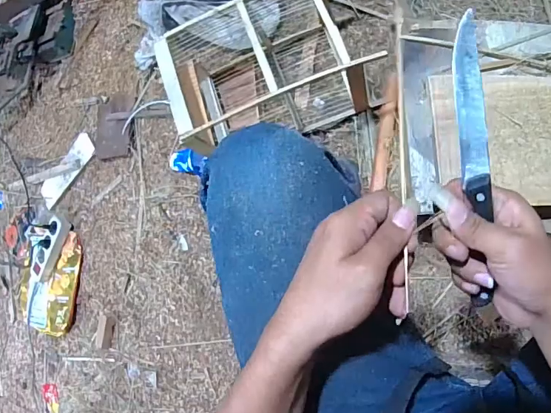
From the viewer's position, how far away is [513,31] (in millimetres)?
620

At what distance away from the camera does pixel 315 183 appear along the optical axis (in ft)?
1.276

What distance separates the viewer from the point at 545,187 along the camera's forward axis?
549 mm

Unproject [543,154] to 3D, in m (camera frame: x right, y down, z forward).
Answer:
(0.364, -0.090, 0.555)

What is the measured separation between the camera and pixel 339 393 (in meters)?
0.383

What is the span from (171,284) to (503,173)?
711mm

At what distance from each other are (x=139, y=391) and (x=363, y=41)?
0.919m

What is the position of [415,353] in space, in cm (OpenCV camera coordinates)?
(13.9, 14.4, 41.9)

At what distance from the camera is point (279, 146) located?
391 millimetres

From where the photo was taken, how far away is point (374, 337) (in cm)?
40.6

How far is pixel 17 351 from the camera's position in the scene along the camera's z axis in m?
1.162

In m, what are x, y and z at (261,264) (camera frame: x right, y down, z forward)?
(-0.012, 0.048, 0.377)

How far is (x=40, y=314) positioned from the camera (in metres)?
1.123

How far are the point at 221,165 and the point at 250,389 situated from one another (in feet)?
0.655

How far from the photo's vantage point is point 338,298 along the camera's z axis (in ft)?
0.952
